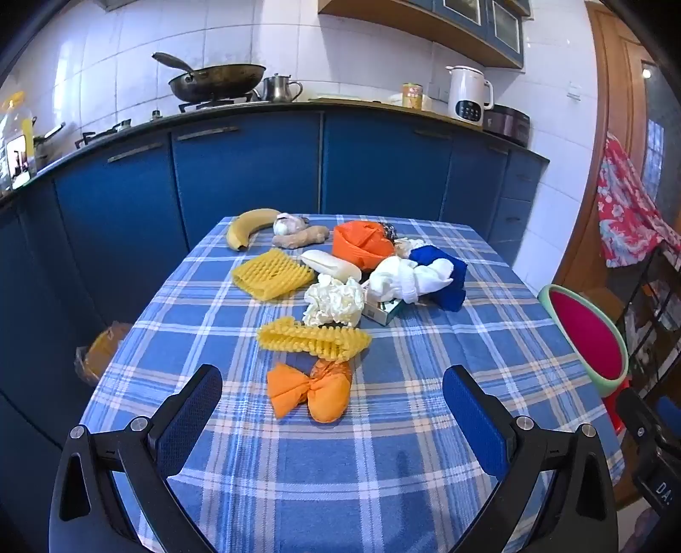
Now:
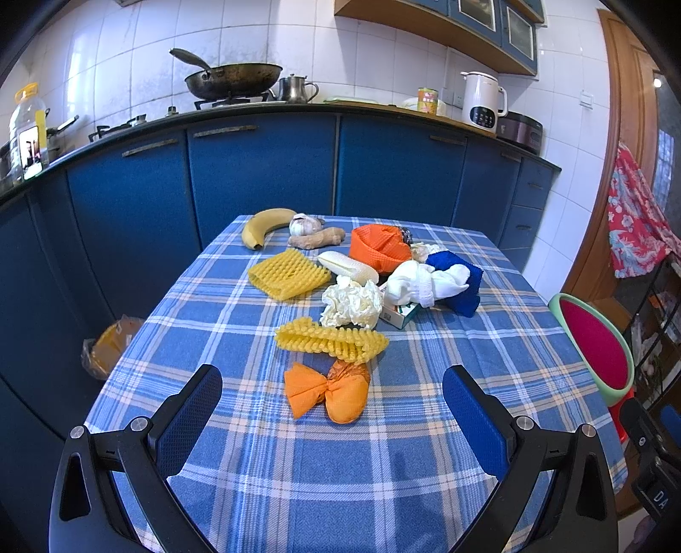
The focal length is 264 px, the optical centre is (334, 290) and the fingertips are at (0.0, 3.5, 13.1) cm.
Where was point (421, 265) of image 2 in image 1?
[403, 261]
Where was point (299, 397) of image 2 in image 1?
[282, 397]
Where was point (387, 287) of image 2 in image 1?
[369, 284]
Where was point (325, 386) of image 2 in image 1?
[307, 385]
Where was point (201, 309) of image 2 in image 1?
[186, 313]
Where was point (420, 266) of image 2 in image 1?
[402, 262]
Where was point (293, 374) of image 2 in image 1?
[276, 374]
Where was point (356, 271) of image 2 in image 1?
[338, 268]
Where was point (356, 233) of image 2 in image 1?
[338, 231]
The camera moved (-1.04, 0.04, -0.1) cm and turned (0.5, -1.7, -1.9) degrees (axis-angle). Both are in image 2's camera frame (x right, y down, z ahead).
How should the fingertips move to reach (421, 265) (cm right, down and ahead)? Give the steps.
Same point in image 1: (403, 261)
Lens distortion: small
Corrected for the turn = (403, 261) rotated by (-0.5, 1.7, 1.9) degrees = (412, 266)
Disparity in x = 412 - 421 = -9 px, too small to triangulate
Depth by eye ~ 27.1 cm
Right of the camera ~ 9.3 cm
Down from the camera ~ -2.7 cm
Offset = (right, down, depth) - fingertips = (9.3, -2.7, 27.1) - (0.0, 3.5, 13.1) = (9.3, -6.2, 14.0) cm
If I closed now, would that point be between the fingertips? no
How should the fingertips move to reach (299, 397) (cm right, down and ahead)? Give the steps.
Same point in image 1: (282, 397)
Lens distortion: too large to triangulate
Depth by eye ~ 18.2 cm
Right of the camera ~ -2.6 cm
Down from the camera ~ 7.9 cm
Offset = (right, down, depth) - fingertips = (-2.6, 7.9, 18.2) - (0.0, 3.5, 13.1) = (-2.6, 4.4, 5.1) cm
If I closed now, would that point be between the fingertips? no
